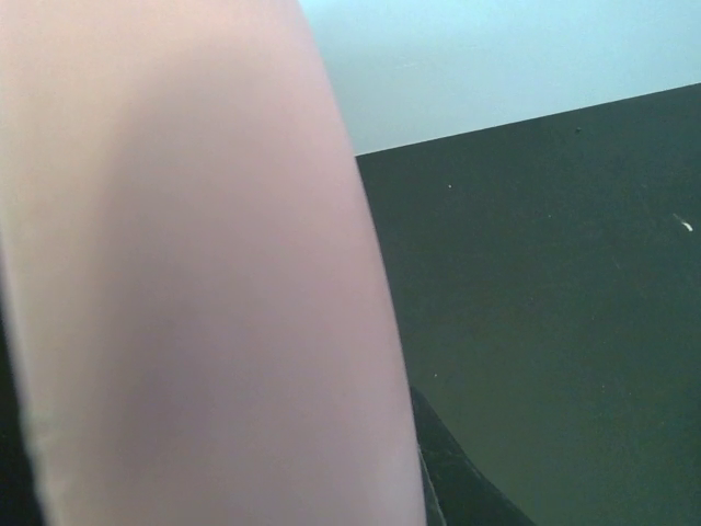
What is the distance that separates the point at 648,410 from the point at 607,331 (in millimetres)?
52

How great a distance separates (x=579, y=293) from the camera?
298mm

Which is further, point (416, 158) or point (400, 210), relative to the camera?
point (416, 158)

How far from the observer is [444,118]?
0.377 metres

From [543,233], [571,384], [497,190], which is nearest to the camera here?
[571,384]

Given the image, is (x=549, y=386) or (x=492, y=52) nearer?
(x=549, y=386)

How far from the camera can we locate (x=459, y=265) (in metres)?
0.319

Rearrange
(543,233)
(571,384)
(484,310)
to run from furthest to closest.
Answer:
(543,233) > (484,310) > (571,384)

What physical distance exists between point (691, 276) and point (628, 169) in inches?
4.08

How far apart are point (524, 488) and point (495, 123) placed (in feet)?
0.982

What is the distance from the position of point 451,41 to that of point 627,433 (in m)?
0.288

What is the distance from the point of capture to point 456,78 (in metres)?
0.345

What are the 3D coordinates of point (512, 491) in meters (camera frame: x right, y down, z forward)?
(0.094, 0.128, 0.239)

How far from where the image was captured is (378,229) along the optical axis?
0.343m

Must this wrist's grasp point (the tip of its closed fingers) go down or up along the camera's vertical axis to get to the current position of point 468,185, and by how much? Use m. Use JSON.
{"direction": "up", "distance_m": 0.099}

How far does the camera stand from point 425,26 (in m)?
0.305

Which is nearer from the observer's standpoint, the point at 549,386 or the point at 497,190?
the point at 549,386

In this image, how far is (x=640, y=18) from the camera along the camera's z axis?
0.332 metres

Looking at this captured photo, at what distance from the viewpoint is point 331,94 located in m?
0.334

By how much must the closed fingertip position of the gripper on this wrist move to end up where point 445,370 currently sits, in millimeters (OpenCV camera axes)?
(62, 36, 183)

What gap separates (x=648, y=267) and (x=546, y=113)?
0.171 metres

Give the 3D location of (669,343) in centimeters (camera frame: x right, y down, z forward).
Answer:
(21.0, 5.1, 27.4)

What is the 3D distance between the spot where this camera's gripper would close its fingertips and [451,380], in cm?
19.6

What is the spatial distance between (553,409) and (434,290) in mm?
106

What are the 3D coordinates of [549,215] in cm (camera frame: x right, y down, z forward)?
(16.0, -3.9, 33.5)

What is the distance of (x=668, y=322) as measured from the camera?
282 mm
